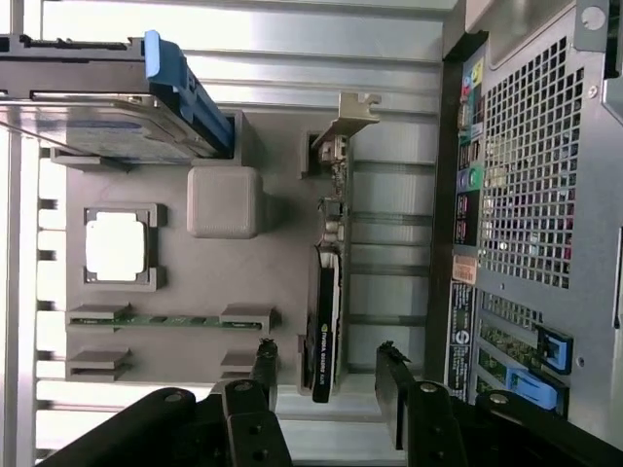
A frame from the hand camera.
<question>How far from the camera would you say the spot at (116, 335) is, in inches? Tell me briefly.</question>
<answer>Somewhere near 11 inches.</answer>
<question>How far from the camera would you say the spot at (612, 181) is, in inches? Tell me briefly.</question>
<answer>Somewhere near 5 inches.</answer>
<question>How far from the camera would you say the spot at (366, 17) is, in inches? Tell me briefly.</question>
<answer>Somewhere near 12 inches.</answer>
<question>How far from the camera would you say the spot at (439, 39) is, in inches? Tell me briefly.</question>
<answer>Somewhere near 12 inches.</answer>
<question>How far from the camera would you say the spot at (81, 148) is, in inches? Tell me briefly.</question>
<answer>Somewhere near 9 inches.</answer>
